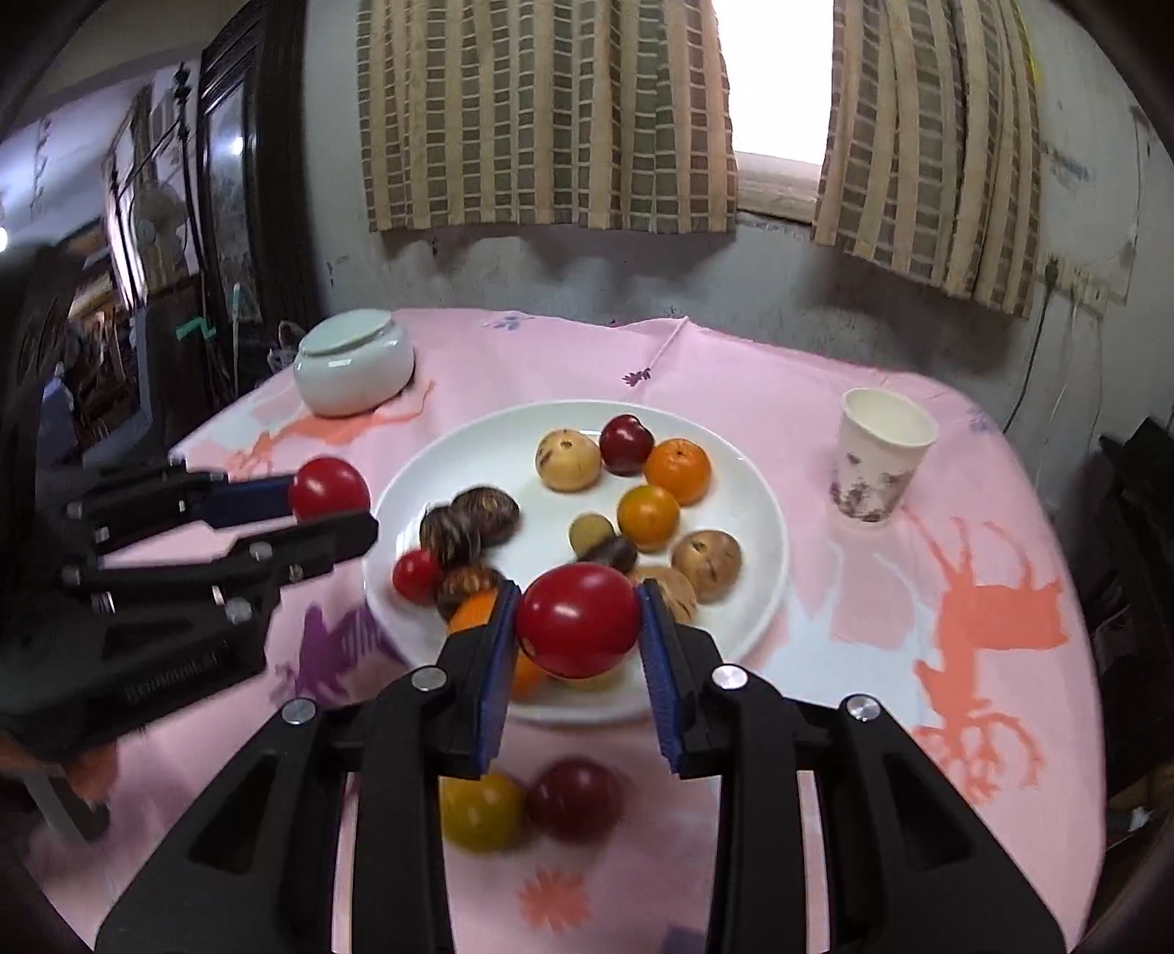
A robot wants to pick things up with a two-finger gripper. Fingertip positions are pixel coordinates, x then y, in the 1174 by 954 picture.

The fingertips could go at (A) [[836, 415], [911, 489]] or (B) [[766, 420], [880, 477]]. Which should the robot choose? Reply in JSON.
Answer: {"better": "A", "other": "finger_hits_object"}

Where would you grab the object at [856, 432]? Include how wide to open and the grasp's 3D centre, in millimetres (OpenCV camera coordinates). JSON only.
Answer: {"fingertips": [[823, 420], [932, 476]], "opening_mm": 90, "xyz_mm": [204, -22, 261]}

